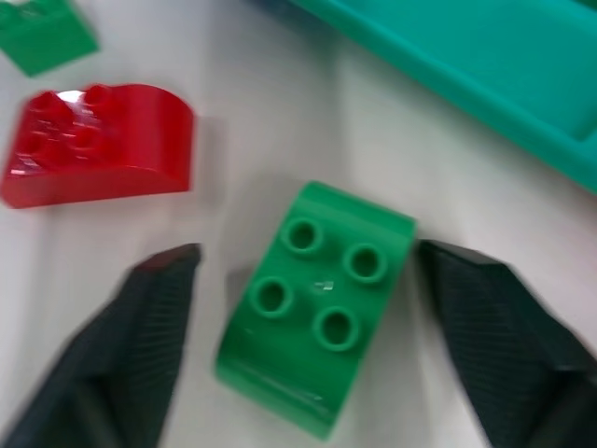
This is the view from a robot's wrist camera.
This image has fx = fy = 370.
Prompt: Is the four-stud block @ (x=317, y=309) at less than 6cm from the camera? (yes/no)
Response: no

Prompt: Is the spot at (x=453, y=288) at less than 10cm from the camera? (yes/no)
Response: yes

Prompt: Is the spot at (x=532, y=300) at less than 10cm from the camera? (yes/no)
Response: yes

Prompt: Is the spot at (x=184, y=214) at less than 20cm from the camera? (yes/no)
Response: yes

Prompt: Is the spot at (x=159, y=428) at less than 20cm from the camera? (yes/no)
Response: yes

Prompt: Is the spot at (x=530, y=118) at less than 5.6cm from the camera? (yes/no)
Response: no

